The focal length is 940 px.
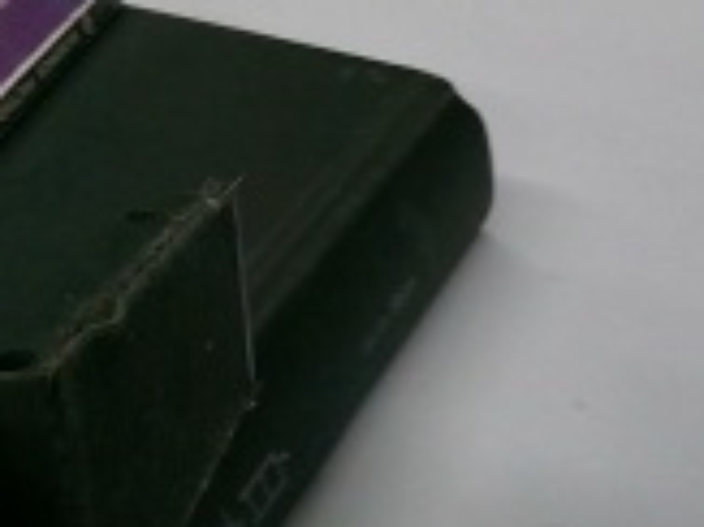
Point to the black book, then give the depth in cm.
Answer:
(265,183), 16.8 cm

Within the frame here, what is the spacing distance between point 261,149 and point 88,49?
0.055 meters

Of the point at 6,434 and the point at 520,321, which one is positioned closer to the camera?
the point at 6,434

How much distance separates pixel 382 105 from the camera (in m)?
0.177

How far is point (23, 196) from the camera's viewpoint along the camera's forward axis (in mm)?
176

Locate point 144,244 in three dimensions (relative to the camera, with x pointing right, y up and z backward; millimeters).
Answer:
(-17, 2, -86)

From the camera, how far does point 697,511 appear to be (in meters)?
0.149

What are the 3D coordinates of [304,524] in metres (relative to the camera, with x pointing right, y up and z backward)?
(-0.007, -0.043, -0.163)

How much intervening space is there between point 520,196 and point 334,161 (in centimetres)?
5.8

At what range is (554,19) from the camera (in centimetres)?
25.8

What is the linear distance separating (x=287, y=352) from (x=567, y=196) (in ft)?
0.285

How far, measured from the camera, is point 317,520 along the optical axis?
0.163m

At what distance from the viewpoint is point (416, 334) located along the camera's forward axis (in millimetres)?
187

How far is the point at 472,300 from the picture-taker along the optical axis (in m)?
0.190

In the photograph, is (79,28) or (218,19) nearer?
(79,28)

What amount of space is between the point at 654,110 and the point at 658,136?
0.41 inches

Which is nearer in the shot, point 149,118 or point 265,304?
point 265,304

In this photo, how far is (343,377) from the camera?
0.523 ft
